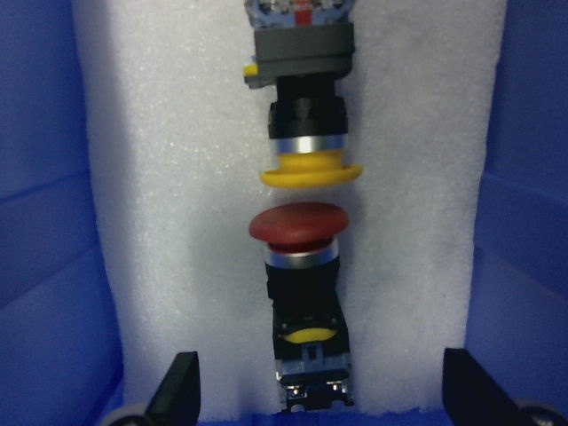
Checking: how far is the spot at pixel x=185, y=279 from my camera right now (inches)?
7in, roughly.
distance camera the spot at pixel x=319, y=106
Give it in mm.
142mm.
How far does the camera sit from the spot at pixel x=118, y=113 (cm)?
Estimated at 17cm.
